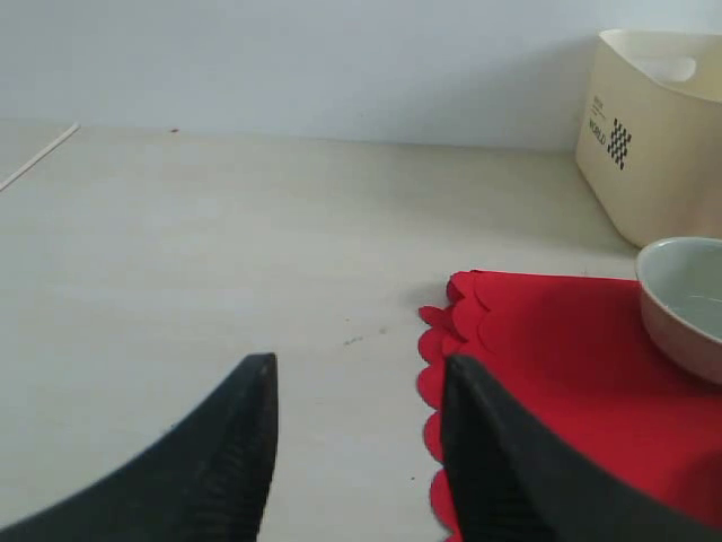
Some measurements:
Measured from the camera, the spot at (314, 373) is 0.339 m away.
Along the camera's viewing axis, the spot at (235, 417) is 0.087 m out.
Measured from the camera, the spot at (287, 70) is 0.602 m away.
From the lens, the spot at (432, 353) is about 0.353 m away.
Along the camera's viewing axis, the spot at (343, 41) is 0.581 m out.
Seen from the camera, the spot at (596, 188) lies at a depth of 0.530 m.
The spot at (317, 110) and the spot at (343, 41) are 0.081 m apart.
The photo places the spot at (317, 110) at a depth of 0.626 m.
